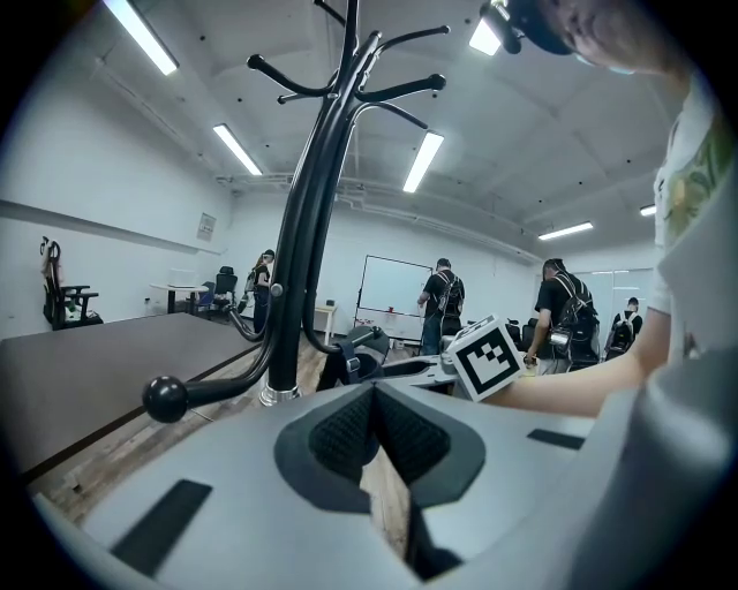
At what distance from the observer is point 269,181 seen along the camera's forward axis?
10.280ft

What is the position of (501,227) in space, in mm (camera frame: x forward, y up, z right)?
(3596, 1661, 3315)

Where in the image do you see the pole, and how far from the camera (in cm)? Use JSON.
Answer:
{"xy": [301, 231], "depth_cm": 16.1}

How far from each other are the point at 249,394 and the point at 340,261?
2.95 metres

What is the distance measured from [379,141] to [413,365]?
11.117ft

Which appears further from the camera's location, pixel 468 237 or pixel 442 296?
pixel 468 237

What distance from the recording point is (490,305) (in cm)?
381.5

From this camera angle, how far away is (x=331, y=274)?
368.8 centimetres

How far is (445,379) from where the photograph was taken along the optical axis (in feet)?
0.53

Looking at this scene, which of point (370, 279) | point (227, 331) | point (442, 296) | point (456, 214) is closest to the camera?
point (227, 331)

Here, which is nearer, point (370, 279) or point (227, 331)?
point (227, 331)

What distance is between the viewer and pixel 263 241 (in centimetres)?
373.8

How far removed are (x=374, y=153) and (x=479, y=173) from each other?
6.665 feet

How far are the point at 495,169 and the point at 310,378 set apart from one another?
4.51 m

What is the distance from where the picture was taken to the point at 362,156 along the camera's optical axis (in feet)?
8.96

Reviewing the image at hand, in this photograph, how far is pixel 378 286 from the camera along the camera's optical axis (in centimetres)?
294.2

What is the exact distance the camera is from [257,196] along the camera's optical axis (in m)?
3.70

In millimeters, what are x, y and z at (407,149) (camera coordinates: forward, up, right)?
(2429, 2470, 662)
